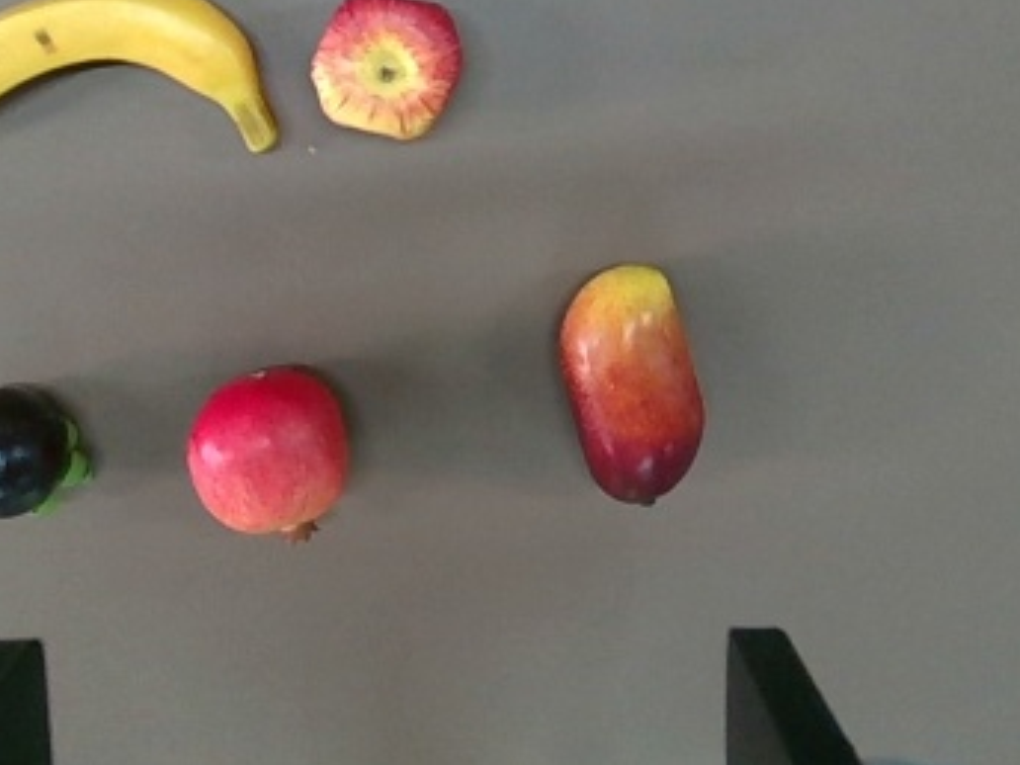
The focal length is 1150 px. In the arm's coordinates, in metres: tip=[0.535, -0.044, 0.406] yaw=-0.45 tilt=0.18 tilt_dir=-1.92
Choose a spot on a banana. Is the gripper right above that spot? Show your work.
Banana: pixel (152, 25)
Spot straight below the gripper: (430, 131)
Gap right in the image: about -0.121 m
Gap up in the image: about 0.057 m
Image right, in the arm's axes = (cos(yaw), sin(yaw)) = (cos(-0.45), sin(-0.45)) = (0.900, -0.435)
Image up, in the arm's axes = (-sin(yaw), cos(yaw)) = (0.435, 0.900)
Move = gap right * image right + gap up * image up = -0.121 * (0.900, -0.435) + 0.057 * (0.435, 0.900) = (-0.084, 0.104) m
New position = tip + move = (0.535, -0.044) + (-0.084, 0.104) = (0.451, 0.060) m
Length of the move = sqrt((-0.084)^2 + 0.104^2) = 0.134 m
Lined up (within 0.02 m)? 0.134 >= 0.02, so no
